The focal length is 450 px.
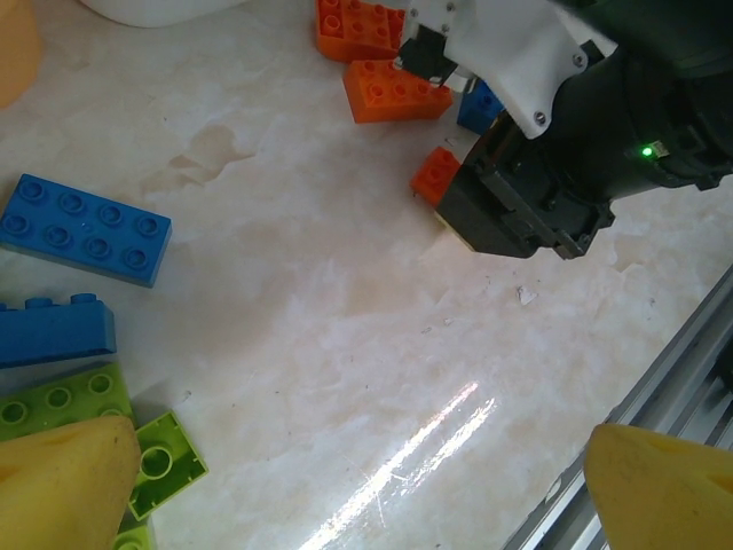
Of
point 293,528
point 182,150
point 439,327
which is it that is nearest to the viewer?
point 293,528

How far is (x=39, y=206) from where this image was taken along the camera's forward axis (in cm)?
19.3

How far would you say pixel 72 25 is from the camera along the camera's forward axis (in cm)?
23.4

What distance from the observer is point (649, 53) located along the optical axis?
11.8 cm

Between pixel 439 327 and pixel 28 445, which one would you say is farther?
pixel 439 327

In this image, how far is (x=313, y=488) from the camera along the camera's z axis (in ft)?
0.743

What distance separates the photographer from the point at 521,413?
0.279 metres

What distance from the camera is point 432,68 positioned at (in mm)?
198

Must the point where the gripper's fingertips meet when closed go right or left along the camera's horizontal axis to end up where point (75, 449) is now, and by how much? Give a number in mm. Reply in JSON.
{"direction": "left", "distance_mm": 49}

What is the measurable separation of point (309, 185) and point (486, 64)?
12.2cm

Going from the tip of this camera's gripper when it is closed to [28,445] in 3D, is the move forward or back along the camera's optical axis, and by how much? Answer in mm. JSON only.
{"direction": "back", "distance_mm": 17}

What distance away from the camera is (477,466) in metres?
0.260

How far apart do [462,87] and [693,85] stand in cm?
9.0

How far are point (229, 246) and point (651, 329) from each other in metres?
0.308

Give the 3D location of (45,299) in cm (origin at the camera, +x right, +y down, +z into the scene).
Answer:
(-12.7, 0.8, 18.1)

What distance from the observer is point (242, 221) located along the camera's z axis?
24.3 centimetres

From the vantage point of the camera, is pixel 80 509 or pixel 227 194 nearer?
pixel 80 509

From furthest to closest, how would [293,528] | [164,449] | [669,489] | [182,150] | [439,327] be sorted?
[439,327] > [182,150] > [293,528] > [164,449] > [669,489]

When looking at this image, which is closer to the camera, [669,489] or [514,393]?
[669,489]

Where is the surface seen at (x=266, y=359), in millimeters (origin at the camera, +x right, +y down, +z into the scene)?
(-48, 41, 232)

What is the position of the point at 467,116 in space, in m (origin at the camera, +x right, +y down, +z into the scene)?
(0.073, -0.109, 0.302)

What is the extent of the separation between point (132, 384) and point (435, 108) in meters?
0.237

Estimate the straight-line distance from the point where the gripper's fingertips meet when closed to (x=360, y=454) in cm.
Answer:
15.6

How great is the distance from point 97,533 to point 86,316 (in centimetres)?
12.0

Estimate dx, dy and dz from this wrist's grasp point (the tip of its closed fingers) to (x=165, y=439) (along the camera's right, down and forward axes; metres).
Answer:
(-0.084, 0.035, 0.098)

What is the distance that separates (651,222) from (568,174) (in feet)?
0.730

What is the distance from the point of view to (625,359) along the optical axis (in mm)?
319
